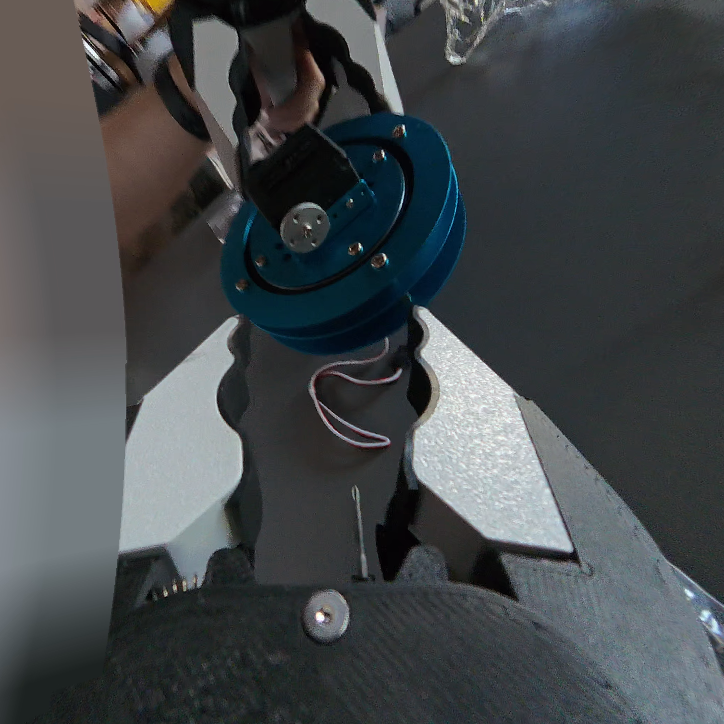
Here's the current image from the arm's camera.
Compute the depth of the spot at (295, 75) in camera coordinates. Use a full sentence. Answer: Relative to the camera, the spot at (295, 75) sits at a depth of 24.5 cm.
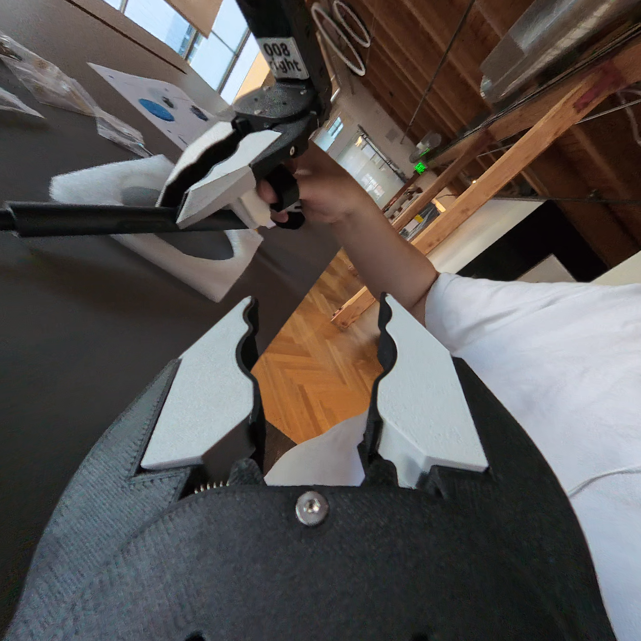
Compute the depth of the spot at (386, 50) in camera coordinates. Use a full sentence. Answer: Relative to the camera, the spot at (386, 50) sits at a depth of 495.5 cm.
